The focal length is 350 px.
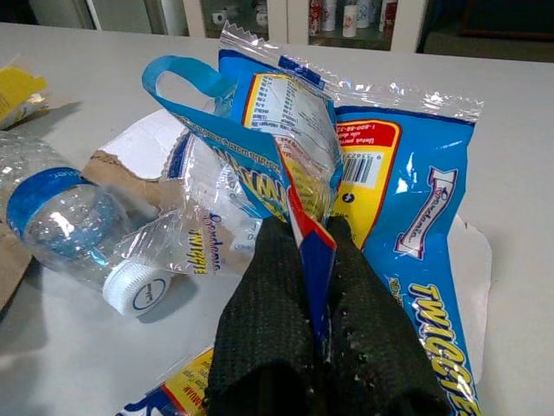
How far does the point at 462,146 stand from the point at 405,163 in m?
0.021

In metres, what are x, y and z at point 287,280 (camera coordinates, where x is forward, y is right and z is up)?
(0.067, 0.002, -0.015)

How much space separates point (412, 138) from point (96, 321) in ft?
0.550

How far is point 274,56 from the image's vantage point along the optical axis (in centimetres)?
13.5

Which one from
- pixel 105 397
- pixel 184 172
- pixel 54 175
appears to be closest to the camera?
pixel 184 172

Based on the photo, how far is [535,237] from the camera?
0.668ft

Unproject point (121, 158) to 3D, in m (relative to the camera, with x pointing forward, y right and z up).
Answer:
(0.213, -0.094, 0.028)

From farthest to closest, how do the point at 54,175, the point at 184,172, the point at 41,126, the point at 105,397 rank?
the point at 41,126
the point at 54,175
the point at 105,397
the point at 184,172

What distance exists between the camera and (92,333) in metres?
0.169

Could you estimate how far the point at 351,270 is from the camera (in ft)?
0.228

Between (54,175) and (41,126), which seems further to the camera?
(41,126)

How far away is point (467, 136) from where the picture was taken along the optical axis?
4.86 inches

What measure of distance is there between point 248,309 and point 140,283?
0.412 ft

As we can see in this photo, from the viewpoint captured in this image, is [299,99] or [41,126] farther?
[41,126]

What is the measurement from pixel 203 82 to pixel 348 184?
0.203 feet

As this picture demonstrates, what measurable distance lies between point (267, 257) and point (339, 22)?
3.743 feet

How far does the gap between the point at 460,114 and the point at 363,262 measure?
86 mm

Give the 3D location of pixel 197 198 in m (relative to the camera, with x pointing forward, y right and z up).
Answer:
(0.116, -0.026, 0.002)

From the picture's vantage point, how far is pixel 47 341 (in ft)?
0.547

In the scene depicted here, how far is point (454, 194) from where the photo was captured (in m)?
0.121

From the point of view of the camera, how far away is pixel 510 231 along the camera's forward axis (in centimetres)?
20.8

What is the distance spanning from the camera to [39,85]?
0.378 meters

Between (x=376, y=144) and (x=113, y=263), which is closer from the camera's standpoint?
(x=376, y=144)
